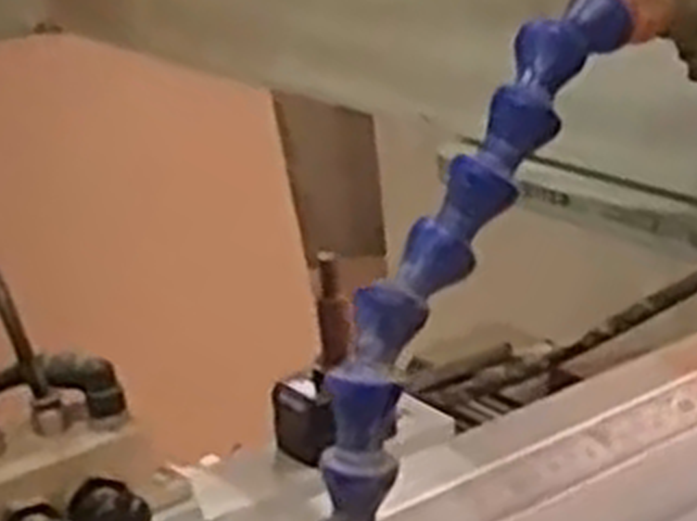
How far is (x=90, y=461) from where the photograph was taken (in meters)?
0.495

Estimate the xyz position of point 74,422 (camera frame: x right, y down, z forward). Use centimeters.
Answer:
(-9.8, 5.9, 50.4)

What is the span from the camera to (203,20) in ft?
2.011

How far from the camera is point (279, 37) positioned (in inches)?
22.33

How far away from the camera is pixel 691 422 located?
23.27 inches

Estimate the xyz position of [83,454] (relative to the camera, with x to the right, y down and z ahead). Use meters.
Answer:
(-0.093, 0.069, 0.495)

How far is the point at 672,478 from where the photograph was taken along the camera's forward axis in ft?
1.929

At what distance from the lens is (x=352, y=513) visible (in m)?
0.274

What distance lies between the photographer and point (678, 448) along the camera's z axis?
1.922 feet

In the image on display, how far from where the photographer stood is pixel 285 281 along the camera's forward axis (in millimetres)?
827

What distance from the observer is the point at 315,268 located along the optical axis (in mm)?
823
